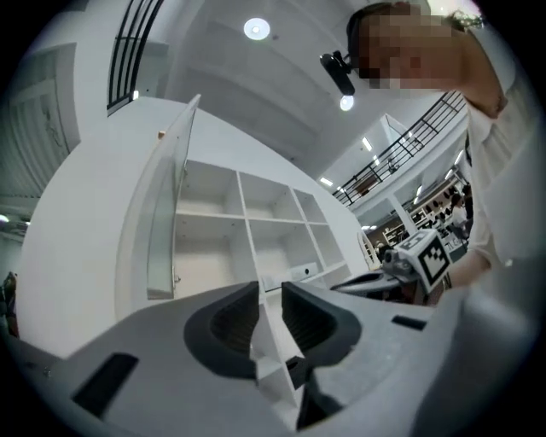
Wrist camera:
Q1. Range to pixel (282,113)?
a: 355cm
b: 239cm
c: 529cm
d: 788cm
A1. a

Q2. Estimate depth: pixel (302,147).
a: 483cm
b: 753cm
A2. a

Q3. Estimate how far from the lens pixel (280,133) is.
a: 191cm
b: 416cm
A3. b

Q4. Report the depth value at pixel (199,142).
a: 99cm
b: 58cm
A4. a

